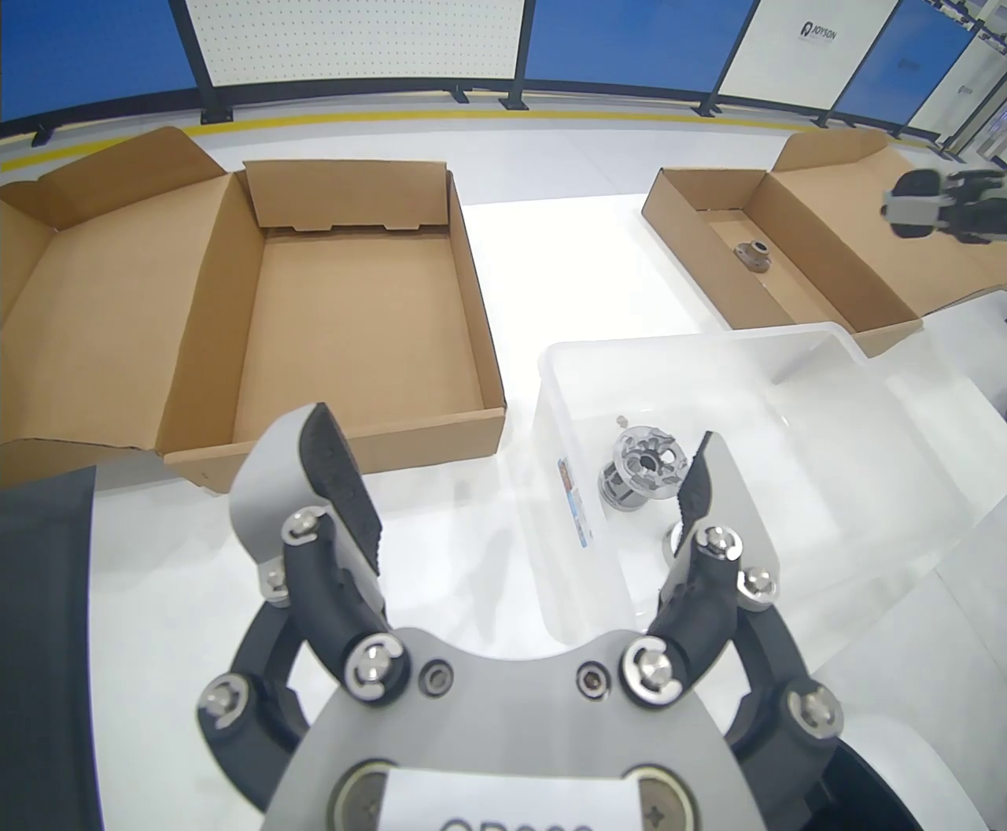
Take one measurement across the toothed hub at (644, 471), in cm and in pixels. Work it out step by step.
True span ≈ 7.1 cm
Endpoints: (626, 511), (663, 431)
Apparent span = √((663 − 626)² + (511 − 431)²) = 88 px
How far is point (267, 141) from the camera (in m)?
1.229
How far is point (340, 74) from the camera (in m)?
1.344
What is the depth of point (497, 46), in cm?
144.8
